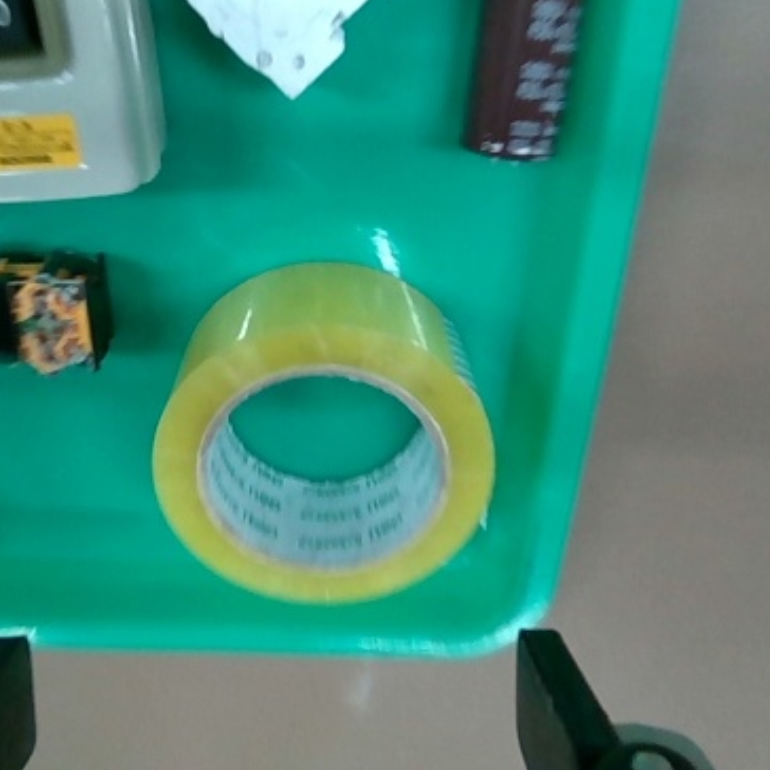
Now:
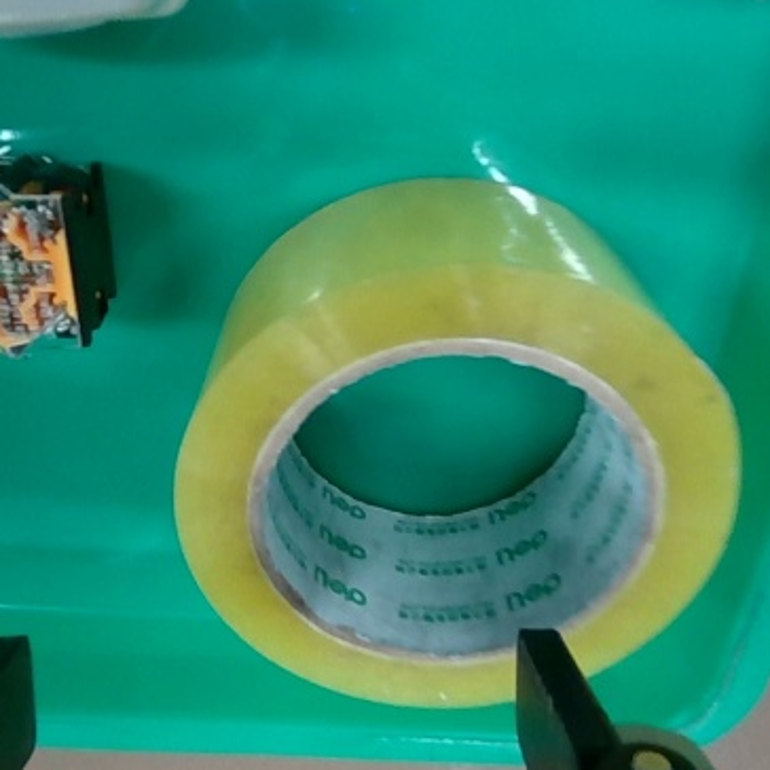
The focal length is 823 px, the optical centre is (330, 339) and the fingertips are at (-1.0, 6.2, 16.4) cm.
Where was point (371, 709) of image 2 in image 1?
[283, 609]
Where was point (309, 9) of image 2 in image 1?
[233, 163]
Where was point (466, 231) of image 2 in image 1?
[324, 301]
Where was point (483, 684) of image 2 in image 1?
[353, 587]
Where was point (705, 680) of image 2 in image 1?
[513, 585]
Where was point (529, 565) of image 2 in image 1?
[386, 511]
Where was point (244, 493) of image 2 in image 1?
[194, 463]
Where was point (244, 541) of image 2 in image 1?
[196, 491]
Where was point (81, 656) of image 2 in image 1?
[89, 585]
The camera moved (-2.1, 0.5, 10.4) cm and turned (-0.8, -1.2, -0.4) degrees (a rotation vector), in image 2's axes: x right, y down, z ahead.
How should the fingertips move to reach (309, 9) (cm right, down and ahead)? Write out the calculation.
In image 1: (233, 163)
Lens distortion: small
Without the rotation = (233, 163) rotated by (0.8, 1.2, 0.4) degrees = (251, 151)
Parallax in y = 151 - 9 = 142 px
Pixels from centre = 151 - 339 = -188 px
Depth = (focal length × move down - pixels from centre × move ahead) / parallax = (823 × 0.5 - (-188) × 10.4) / 142 = (411.5 - (-1955.2)) / 142 = 2366.7 / 142 = 16.7 cm
Right of the camera = (x - centre x) × depth / focal length = (309 - 330) × 16.7 / 823 = -0.4 cm
Down from the camera = (y - centre y) × depth / focal length = (9 - 339) × 16.7 / 823 = -6.7 cm
From the fingertips = (right, down, depth) - fingertips = (-0.4, -6.7, 16.7) - (-1.0, 6.2, 16.4) = (0.6, -12.9, 0.3) cm
Between the fingers? no
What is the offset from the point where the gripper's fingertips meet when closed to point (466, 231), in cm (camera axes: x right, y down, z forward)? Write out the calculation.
In image 1: (324, 301)
Lens distortion: small
Without the rotation = (324, 301) rotated by (0.8, 1.2, 0.4) degrees = (342, 289)
Parallax in x = 342 - 466 = -124 px
Pixels from centre = 342 - 330 = 12 px
Depth = (focal length × move right - pixels from centre × move ahead) / parallax = (823 × (-2.1) - 12 × 10.4) / (-124) = (-1728.3 - 124.8) / (-124) = -1853.1 / (-124) = 14.9 cm
Right of the camera = (x - centre x) × depth / focal length = (466 - 330) × 14.9 / 823 = 2.5 cm
Down from the camera = (y - centre y) × depth / focal length = (231 - 339) × 14.9 / 823 = -2.0 cm
From the fingertips = (right, down, depth) - fingertips = (2.5, -2.0, 14.9) - (-1.0, 6.2, 16.4) = (3.5, -8.2, -1.5) cm
Between the fingers? no
